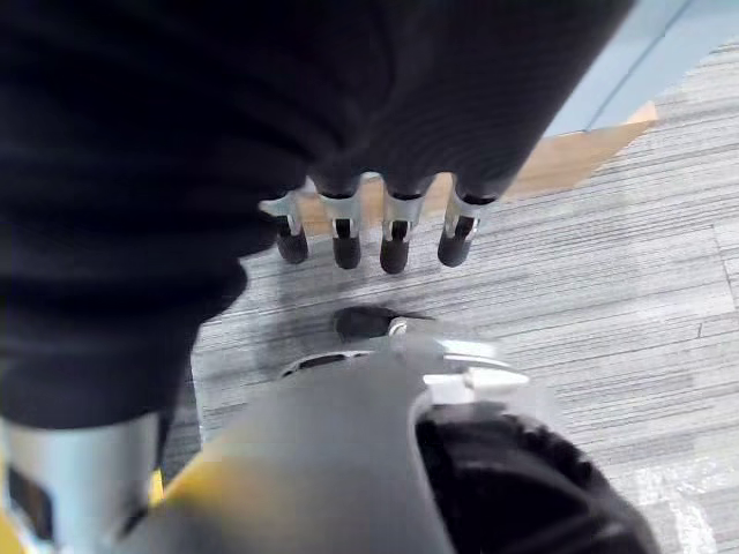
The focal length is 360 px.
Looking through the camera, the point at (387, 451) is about 7.9 cm away.
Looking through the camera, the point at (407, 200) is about 13.3 cm away.
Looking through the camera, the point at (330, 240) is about 62.6 cm away.
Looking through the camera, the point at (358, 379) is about 10.3 cm away.
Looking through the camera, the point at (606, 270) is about 62.3 cm away.
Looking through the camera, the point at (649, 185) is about 62.8 cm away.
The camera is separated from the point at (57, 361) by 6.8 cm.
